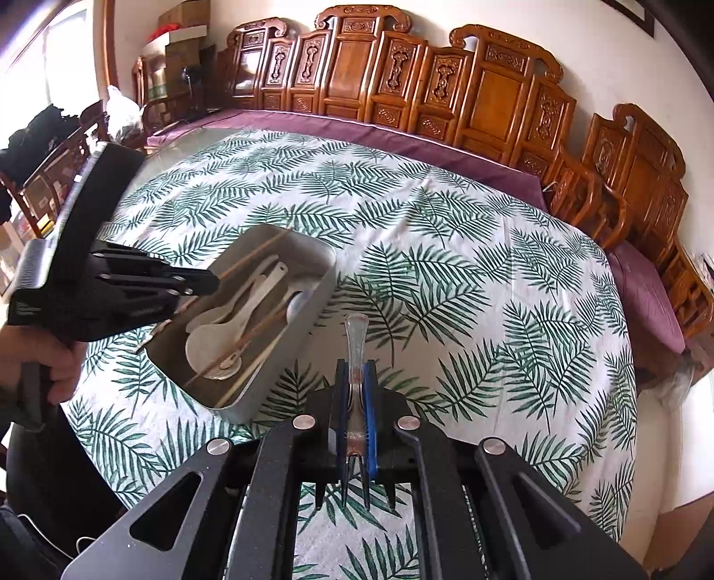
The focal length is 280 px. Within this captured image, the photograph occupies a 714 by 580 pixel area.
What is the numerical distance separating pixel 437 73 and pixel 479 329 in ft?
3.91

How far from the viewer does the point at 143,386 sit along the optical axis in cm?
22.7

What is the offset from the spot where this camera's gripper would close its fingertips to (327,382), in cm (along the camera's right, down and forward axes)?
(-2.8, 4.2, 13.0)

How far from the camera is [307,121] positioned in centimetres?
108.6

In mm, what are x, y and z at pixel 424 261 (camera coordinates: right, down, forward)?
(97, -55, 373)

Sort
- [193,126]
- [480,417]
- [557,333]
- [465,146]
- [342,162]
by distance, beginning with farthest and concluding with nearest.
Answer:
[193,126]
[465,146]
[342,162]
[557,333]
[480,417]

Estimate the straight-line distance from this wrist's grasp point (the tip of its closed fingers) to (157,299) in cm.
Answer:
13.0

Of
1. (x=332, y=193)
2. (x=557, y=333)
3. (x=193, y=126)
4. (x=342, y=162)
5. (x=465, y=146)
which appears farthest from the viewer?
(x=193, y=126)

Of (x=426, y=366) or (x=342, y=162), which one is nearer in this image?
(x=426, y=366)

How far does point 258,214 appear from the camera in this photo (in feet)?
1.35

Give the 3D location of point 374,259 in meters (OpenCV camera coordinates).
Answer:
(0.025, -0.056, 0.366)

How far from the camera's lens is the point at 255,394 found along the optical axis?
0.709ft

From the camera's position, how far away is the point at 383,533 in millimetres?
172

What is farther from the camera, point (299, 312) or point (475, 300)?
point (475, 300)

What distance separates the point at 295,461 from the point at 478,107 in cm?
131.9

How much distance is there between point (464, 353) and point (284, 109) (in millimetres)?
1566

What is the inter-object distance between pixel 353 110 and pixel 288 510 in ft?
4.77

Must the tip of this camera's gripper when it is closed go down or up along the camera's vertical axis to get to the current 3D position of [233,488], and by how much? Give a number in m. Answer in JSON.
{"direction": "down", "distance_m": 0.017}

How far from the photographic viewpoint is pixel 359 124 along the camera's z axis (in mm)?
1069

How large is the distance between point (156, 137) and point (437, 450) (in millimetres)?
1758

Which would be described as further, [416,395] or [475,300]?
[475,300]

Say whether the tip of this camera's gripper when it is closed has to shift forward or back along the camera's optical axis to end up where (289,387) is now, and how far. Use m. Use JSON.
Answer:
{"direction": "forward", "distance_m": 0.122}

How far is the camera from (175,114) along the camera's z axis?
1.14 meters

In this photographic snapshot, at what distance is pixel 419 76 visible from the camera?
2.958 ft

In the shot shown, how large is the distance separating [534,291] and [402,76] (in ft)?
3.81

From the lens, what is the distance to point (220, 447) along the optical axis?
2.55 inches

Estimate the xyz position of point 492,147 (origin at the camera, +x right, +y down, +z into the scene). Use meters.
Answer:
(0.601, -0.671, 0.955)
